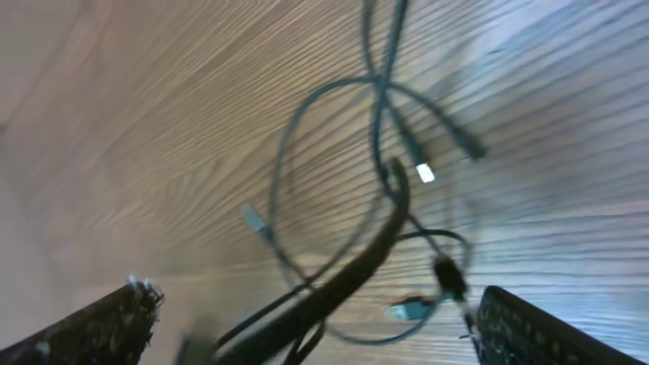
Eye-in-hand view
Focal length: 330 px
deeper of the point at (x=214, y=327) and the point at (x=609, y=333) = The point at (x=214, y=327)
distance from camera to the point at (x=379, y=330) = 0.291 metres
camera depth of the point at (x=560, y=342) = 0.064 metres
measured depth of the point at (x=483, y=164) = 0.215 metres
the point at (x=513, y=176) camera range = 0.207 metres
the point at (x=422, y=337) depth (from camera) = 0.269 metres
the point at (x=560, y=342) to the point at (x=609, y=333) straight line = 0.197 metres
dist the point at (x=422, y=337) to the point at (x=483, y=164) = 0.151 metres
